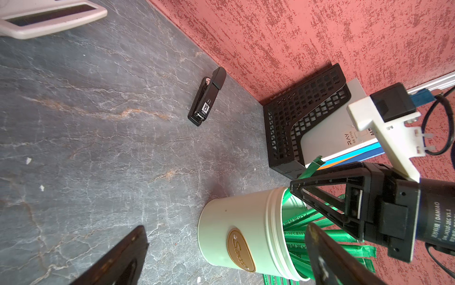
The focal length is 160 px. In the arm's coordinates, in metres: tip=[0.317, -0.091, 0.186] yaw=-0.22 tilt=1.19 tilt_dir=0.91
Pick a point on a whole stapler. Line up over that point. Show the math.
Whole stapler: pixel (208, 98)
Going straight down, the gripper lands at: (123, 237)
Offset right in the image ≈ 0.080 m
Offset up in the image ≈ 0.243 m
Image right, in the arm's axes = (cos(yaw), sin(yaw)) = (cos(-0.22), sin(-0.22)) = (0.976, -0.218)
Image up, in the arm's axes = (-sin(yaw), cos(yaw)) = (0.218, 0.976)
Move = offset right × image right + offset up × image up = 0.080 × (0.976, -0.218) + 0.243 × (0.218, 0.976) = (0.131, 0.220) m
Target = tip + move = (0.317, -0.091) + (0.131, 0.220) = (0.448, 0.129) m
Distance to move = √(0.131² + 0.220²) = 0.256 m
Already lined up (within 0.02 m)? 0.256 ≥ 0.02, so no
